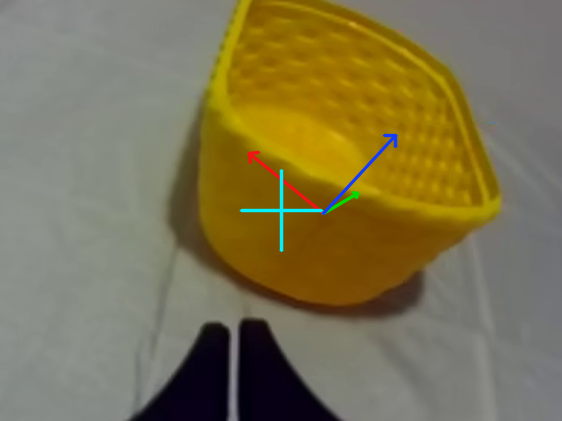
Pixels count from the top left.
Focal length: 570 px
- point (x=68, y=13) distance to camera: 18.8 inches
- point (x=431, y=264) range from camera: 16.3 inches
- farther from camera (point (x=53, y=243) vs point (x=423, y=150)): point (x=423, y=150)
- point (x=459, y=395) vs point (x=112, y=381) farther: point (x=459, y=395)
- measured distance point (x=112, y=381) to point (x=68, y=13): 14.3 inches
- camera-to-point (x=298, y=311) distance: 13.4 inches
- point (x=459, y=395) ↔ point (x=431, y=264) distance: 4.4 inches
